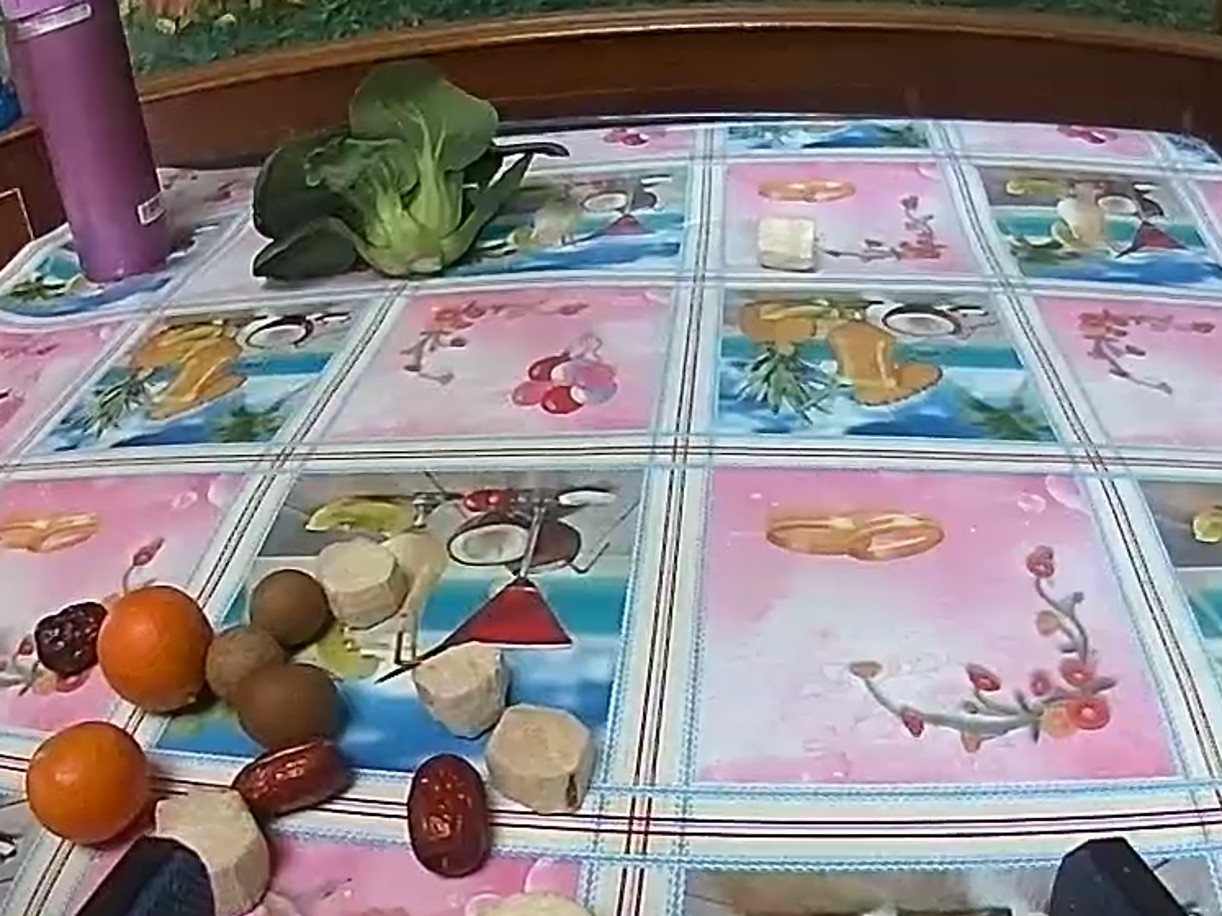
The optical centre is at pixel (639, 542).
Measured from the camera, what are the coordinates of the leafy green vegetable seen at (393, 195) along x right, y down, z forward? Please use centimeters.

-11.2, -16.7, 44.4

